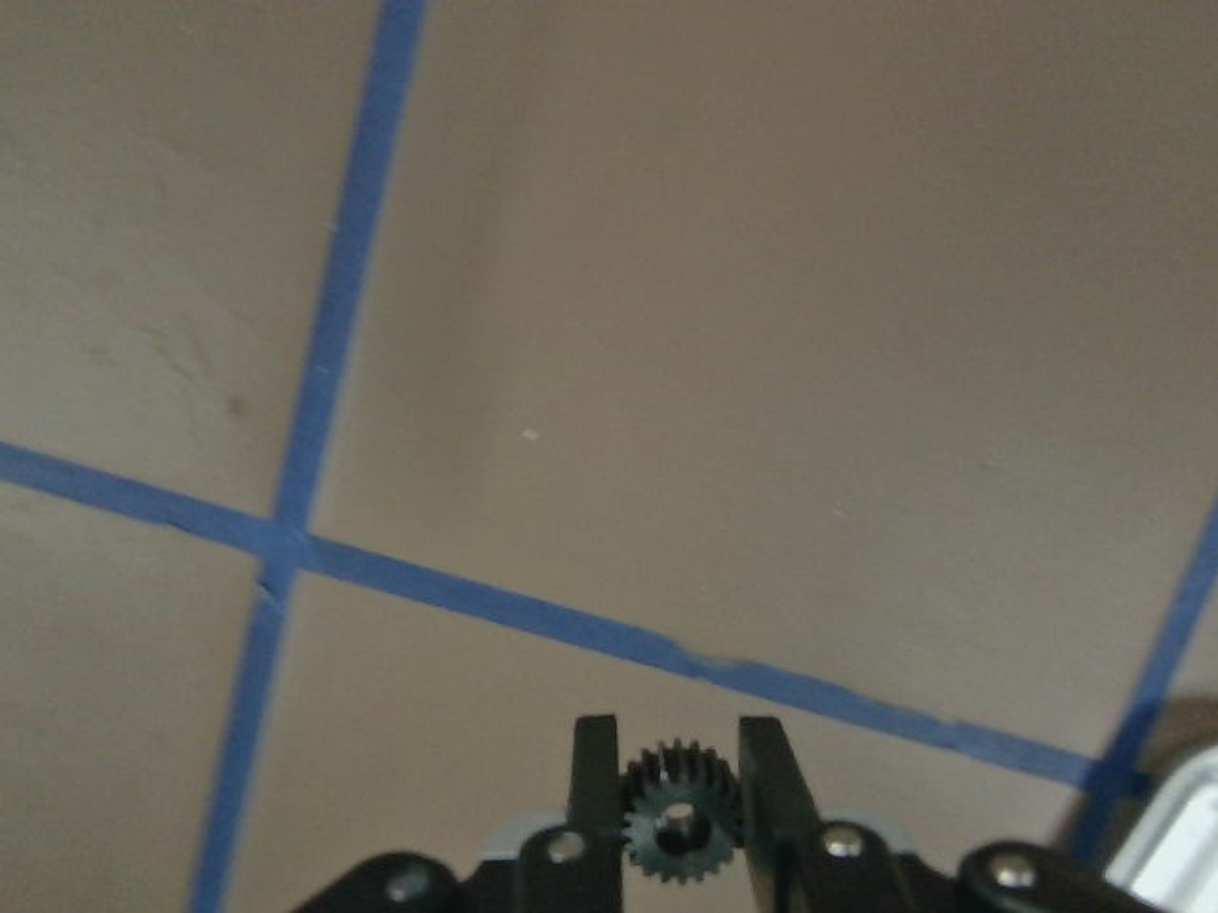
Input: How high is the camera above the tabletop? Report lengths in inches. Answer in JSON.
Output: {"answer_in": 8.8}
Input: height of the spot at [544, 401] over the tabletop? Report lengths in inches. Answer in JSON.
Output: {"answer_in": 0.0}
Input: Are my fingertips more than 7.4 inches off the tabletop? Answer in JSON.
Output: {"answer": false}
